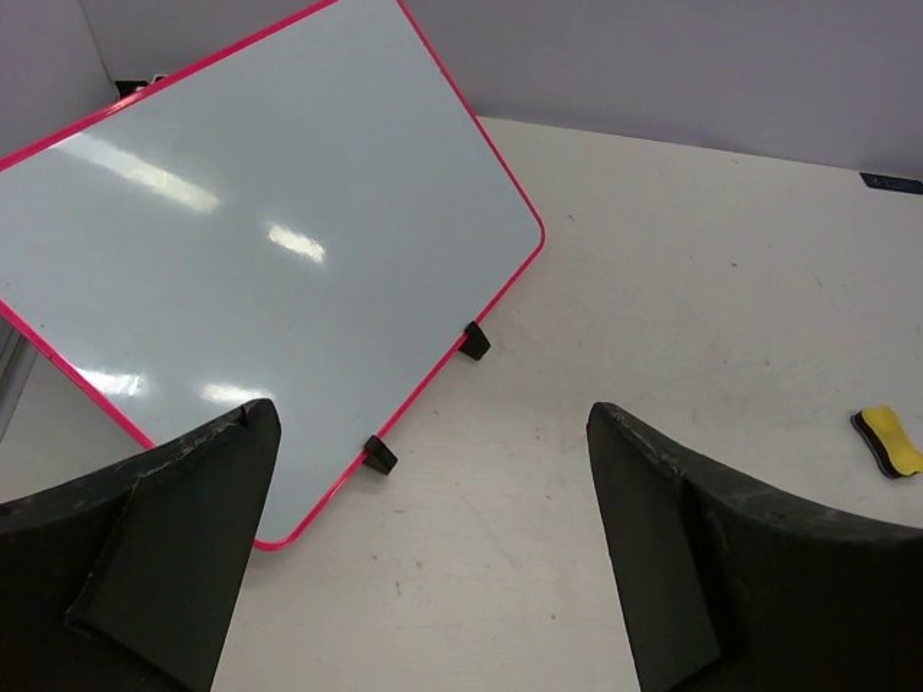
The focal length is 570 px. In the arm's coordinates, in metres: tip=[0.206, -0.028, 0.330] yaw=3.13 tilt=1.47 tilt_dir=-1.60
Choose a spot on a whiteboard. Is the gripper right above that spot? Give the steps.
Whiteboard: pixel (258, 247)
Spot straight below the gripper: (359, 612)
Offset right in the image ≈ -0.104 m
Offset up in the image ≈ 0.226 m
Image right, in the arm's axes = (cos(yaw), sin(yaw)) = (cos(3.13), sin(3.13)) = (-1.000, 0.012)
Image up, in the arm's axes = (-sin(yaw), cos(yaw)) = (-0.012, -1.000)
Move = offset right × image right + offset up × image up = -0.104 × (-1.000, 0.012) + 0.226 × (-0.012, -1.000) = (0.101, -0.227) m
New position = tip + move = (0.206, -0.028) + (0.101, -0.227) = (0.307, -0.255) m
Distance to move = √(0.101² + (-0.227)²) = 0.248 m
Lined up (within 0.02 m)? 0.248 ≥ 0.02, so no
